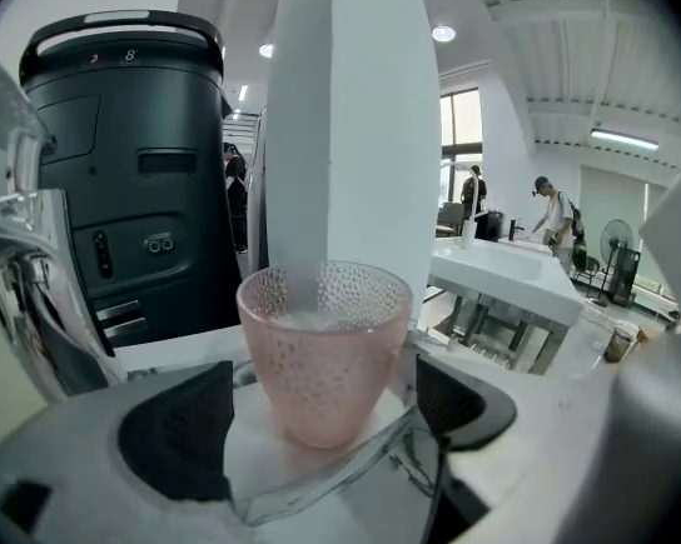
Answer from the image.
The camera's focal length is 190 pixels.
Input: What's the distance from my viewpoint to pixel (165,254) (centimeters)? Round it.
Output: 28 cm
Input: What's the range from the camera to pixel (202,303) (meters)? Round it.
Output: 0.36 m
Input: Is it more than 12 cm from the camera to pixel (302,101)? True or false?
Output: true
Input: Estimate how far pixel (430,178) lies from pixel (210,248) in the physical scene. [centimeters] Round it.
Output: 45 cm
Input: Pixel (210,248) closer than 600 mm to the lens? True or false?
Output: true
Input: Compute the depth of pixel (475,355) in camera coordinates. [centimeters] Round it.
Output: 12 cm
